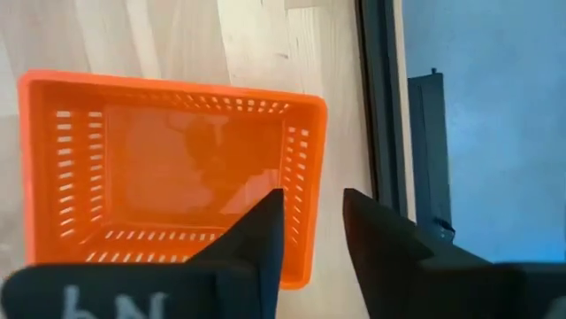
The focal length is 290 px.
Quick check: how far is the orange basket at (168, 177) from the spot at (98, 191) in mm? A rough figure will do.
44 mm
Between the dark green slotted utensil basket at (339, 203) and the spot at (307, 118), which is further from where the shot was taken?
The camera can't see the dark green slotted utensil basket from here.
